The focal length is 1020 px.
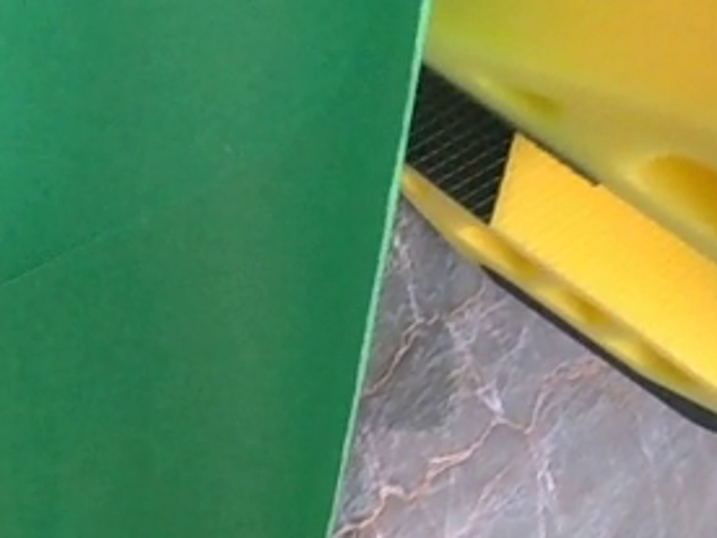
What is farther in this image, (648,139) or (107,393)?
(107,393)

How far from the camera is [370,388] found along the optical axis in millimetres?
129

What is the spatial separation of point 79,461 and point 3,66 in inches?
1.45

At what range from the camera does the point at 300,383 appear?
10.7 centimetres

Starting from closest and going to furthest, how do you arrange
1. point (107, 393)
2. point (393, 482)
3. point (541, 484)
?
point (107, 393) → point (393, 482) → point (541, 484)

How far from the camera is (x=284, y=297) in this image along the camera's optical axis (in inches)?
4.21

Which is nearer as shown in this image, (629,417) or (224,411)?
(224,411)

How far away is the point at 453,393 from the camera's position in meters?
0.142

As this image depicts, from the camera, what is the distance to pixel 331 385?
108 mm

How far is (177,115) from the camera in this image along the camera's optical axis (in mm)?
101

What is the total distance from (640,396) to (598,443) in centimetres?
1.6

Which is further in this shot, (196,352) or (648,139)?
(196,352)

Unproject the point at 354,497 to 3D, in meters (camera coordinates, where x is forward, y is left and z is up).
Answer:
(0.127, 0.001, -0.029)

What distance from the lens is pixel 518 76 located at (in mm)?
71

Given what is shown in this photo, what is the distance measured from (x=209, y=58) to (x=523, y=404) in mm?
77

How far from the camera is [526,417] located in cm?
15.5

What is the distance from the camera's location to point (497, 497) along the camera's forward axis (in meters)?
0.150

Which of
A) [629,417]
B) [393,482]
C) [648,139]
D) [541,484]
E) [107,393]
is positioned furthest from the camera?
[629,417]

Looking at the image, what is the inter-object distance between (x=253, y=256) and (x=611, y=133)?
4.5 centimetres

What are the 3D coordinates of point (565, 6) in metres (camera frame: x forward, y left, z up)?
(0.068, -0.013, 0.017)

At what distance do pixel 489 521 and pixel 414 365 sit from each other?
2.9 cm

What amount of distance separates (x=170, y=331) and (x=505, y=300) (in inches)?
2.56

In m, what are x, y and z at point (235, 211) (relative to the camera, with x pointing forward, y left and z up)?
(0.104, 0.013, 0.006)
